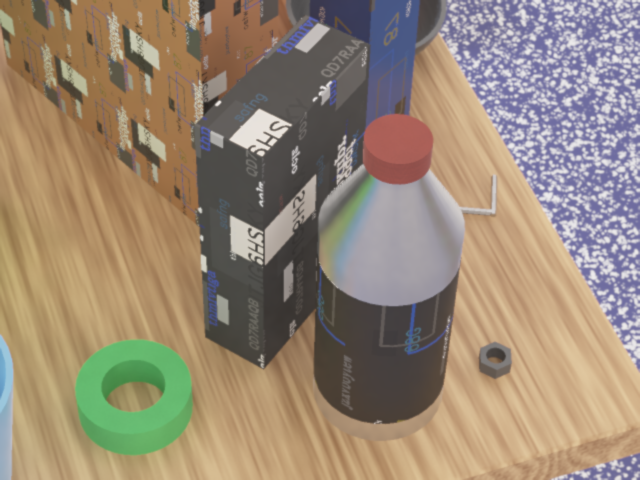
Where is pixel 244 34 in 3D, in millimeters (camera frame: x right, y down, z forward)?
(-38, -103, 824)

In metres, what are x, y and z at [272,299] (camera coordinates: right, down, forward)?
(-0.024, 0.030, 0.818)

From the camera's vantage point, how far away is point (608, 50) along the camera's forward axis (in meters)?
2.375

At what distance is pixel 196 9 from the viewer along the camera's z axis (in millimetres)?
787

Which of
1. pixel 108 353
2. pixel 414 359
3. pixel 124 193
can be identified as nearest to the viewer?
pixel 414 359

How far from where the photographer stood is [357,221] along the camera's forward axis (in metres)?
0.725

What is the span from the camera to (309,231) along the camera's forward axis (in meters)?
0.820

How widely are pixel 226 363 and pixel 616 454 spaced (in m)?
0.207

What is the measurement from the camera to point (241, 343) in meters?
0.846

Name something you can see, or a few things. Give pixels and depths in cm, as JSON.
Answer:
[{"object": "bottle", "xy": [386, 287], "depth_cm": 73.2}, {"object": "box", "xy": [275, 183], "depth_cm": 75.6}]

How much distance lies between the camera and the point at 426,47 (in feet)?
3.239

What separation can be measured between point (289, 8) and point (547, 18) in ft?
4.853

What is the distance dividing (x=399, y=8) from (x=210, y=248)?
0.173 metres

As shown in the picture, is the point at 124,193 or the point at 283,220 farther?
the point at 124,193

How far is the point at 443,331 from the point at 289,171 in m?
0.106

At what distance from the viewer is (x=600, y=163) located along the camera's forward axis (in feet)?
7.307

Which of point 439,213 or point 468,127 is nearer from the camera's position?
point 439,213

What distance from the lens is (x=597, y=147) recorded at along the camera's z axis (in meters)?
2.247
